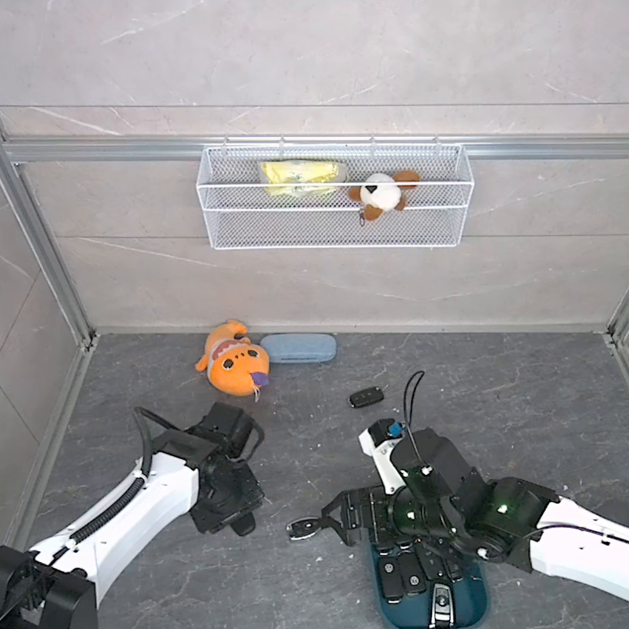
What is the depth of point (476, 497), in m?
0.60
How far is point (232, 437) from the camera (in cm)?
71.4
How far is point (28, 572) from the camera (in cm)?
46.1
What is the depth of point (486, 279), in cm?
117.1
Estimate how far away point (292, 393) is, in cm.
112.7
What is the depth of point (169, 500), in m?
0.57
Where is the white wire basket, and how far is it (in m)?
(245, 205), 0.899 m
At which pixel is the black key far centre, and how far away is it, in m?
(371, 396), 1.100 m
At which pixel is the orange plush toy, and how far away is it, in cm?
(236, 366), 106.7 cm
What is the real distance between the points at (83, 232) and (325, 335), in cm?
51.6
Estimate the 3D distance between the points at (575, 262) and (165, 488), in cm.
94.5
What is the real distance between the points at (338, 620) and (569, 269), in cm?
82.0
